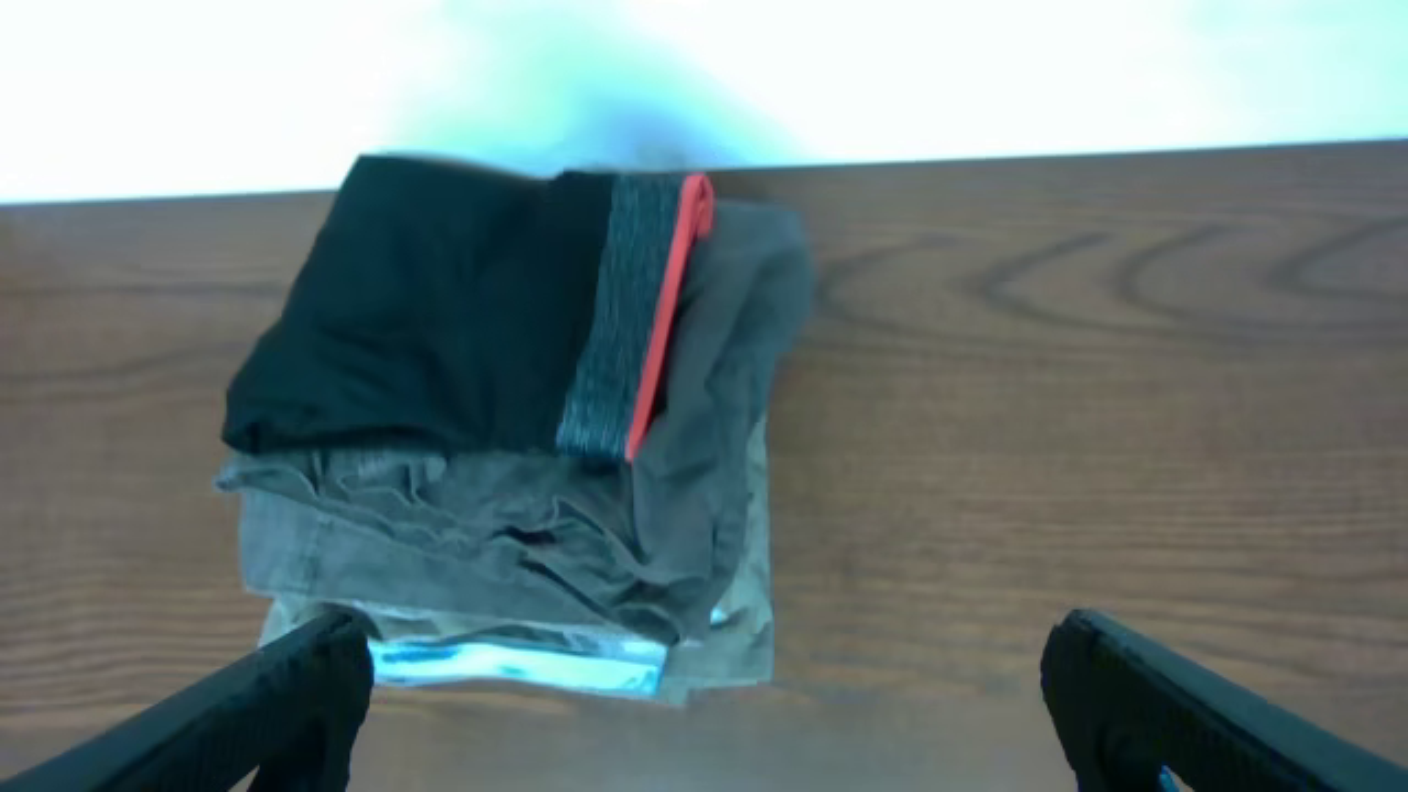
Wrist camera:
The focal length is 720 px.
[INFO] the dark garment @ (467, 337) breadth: 20.5 cm
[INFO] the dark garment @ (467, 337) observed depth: 38.6 cm
